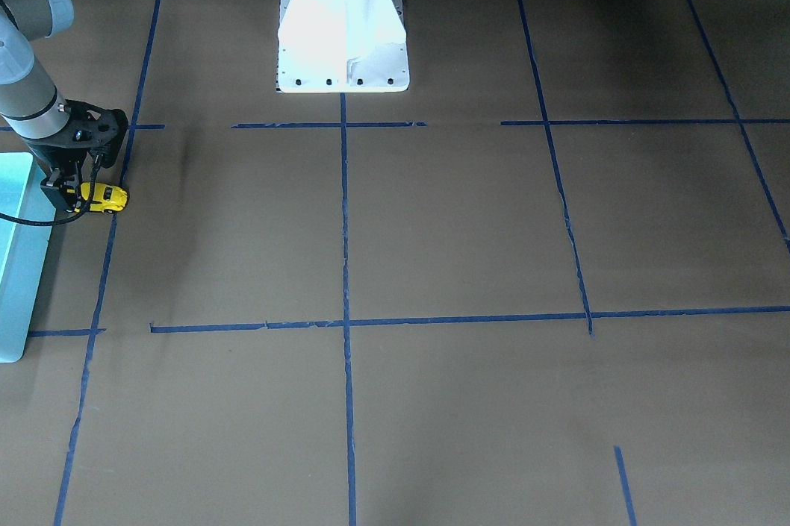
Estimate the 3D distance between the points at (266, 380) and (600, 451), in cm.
51.3
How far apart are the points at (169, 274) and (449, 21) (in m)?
0.786
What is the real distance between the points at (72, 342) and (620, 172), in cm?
99.4
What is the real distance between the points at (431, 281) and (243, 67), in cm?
58.6
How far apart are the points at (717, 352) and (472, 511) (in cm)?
48.3
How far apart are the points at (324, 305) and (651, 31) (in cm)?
94.1
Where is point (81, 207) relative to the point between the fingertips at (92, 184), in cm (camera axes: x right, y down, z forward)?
0.5, 4.2, -4.1
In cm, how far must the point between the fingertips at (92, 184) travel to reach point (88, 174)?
8.4
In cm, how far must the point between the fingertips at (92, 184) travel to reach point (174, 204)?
13.0
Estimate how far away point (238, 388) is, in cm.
78.4
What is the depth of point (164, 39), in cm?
106.3
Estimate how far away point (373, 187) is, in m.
0.939
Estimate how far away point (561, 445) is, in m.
0.772
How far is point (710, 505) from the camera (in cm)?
74.7
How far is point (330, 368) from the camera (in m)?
0.805
